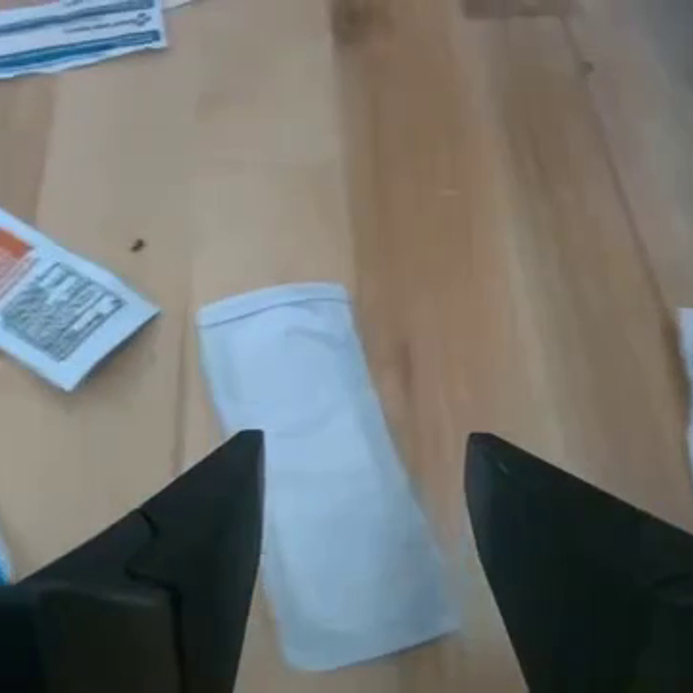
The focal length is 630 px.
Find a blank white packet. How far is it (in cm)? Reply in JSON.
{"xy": [316, 462], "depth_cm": 13.8}
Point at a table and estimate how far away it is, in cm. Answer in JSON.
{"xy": [536, 212], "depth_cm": 16.7}
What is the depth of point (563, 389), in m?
0.146
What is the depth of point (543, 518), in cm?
7.8
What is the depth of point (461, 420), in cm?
14.3
